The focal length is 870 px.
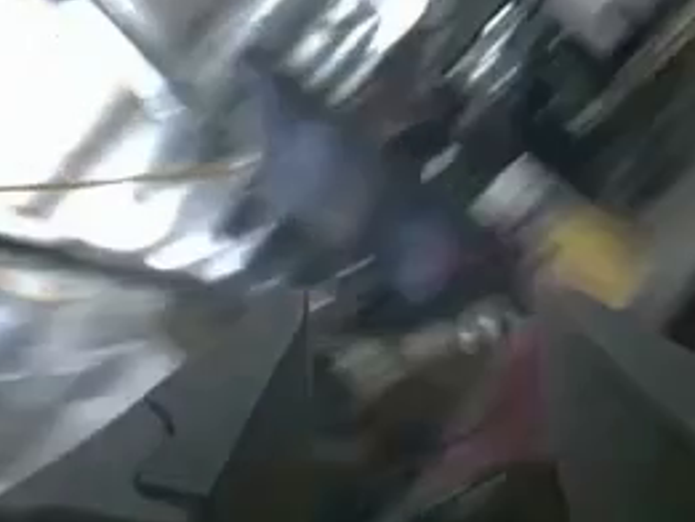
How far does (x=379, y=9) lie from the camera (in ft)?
15.671

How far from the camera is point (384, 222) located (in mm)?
1094

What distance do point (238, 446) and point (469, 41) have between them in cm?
549.0

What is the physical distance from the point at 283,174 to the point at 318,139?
0.813 ft

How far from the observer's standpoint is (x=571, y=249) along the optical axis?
1.038 m

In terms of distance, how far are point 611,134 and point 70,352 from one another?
3.438 m

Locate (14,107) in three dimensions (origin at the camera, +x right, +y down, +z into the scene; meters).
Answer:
(-1.336, -0.617, 3.416)

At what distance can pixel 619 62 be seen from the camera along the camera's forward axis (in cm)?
519.4

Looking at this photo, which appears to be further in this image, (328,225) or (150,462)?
(328,225)

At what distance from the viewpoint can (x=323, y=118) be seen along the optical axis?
93.5 cm

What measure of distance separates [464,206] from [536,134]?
185.19 inches

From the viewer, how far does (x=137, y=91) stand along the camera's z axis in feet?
13.051

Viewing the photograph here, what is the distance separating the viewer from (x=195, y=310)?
4.667 m

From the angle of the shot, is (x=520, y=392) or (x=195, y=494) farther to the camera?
(x=520, y=392)

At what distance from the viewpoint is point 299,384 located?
0.088 metres

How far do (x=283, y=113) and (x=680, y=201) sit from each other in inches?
190.87

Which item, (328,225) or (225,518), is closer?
(225,518)

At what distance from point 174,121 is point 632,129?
280.2 centimetres

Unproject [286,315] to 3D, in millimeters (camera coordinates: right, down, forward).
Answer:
(-7, 6, 97)

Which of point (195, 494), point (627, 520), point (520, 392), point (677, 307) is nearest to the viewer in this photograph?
point (195, 494)

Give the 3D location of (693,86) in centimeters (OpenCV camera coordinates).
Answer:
(205.3, -103.5, 501.6)

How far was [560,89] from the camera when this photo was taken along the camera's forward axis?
209.20 inches

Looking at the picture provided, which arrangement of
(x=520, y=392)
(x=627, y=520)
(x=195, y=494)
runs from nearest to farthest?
(x=195, y=494) < (x=627, y=520) < (x=520, y=392)
